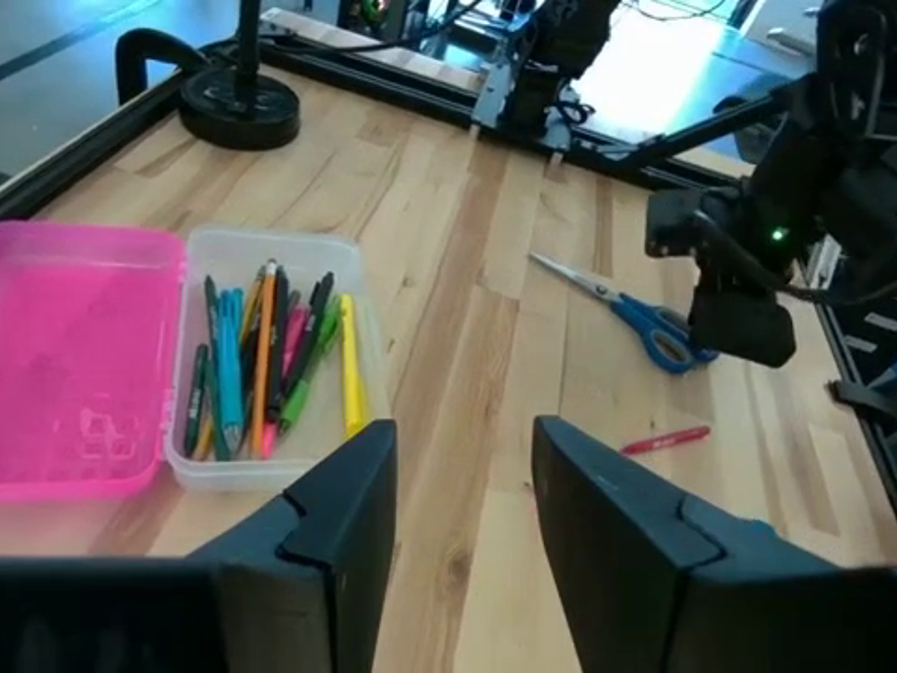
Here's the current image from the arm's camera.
Q1. If this photo were rotated a quarter turn anticlockwise, which part would the orange pencil at (x=270, y=268) end up in, top or bottom?
A1. bottom

Q2. In top-left-origin pixel coordinates, would checking whether the y of the orange pencil at (x=270, y=268) is below the y of the yellow pencil at (x=354, y=384) numerically return true?
A2. yes

